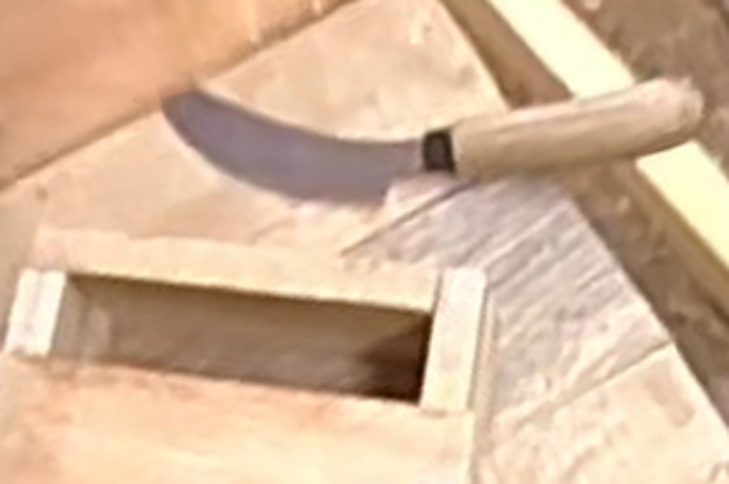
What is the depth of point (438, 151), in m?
0.707
